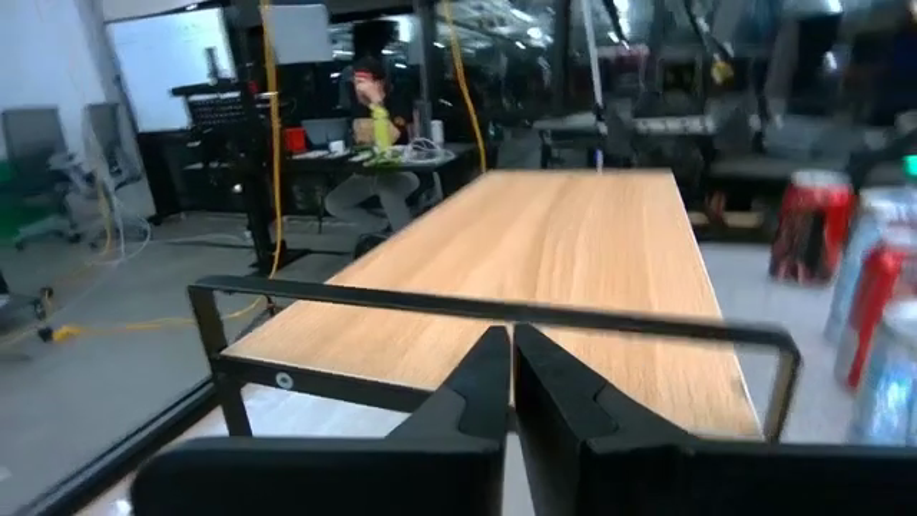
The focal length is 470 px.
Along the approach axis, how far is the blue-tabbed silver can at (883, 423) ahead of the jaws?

Roughly 8.1 centimeters ahead of the tips.

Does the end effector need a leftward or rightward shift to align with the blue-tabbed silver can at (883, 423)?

Right!

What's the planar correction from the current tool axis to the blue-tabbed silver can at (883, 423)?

Go 18.7 centimeters to the right and 8.9 centimeters down.

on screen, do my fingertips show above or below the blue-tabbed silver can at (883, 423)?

The fingertips appear above the blue-tabbed silver can at (883, 423) in the frame.

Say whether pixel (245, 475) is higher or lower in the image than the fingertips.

Pixel (245, 475) is lower in the image.

